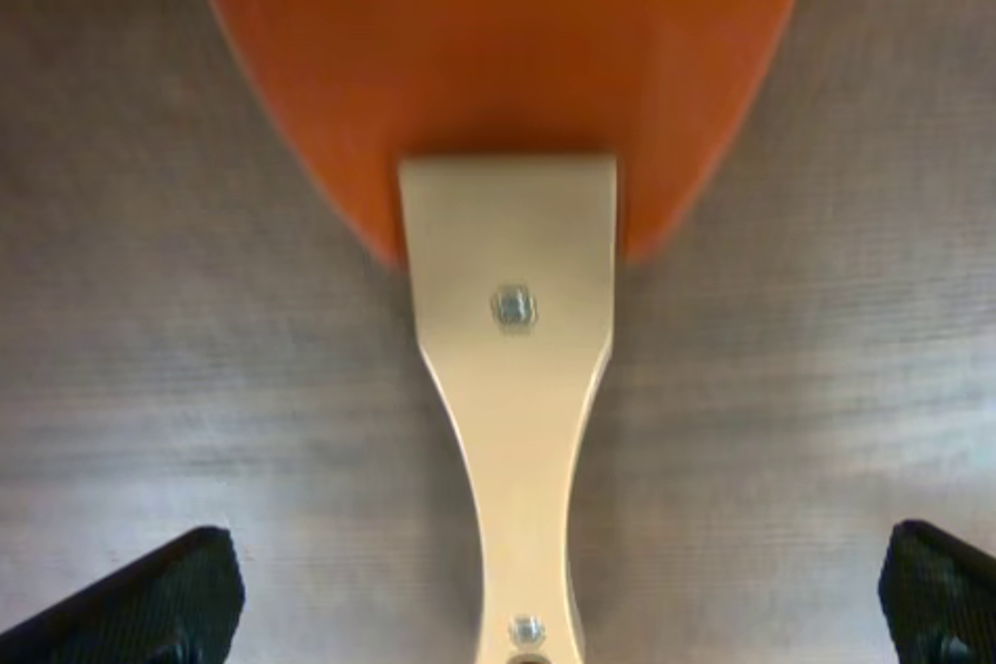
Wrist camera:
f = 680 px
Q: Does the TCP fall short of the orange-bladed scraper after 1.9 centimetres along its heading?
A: yes
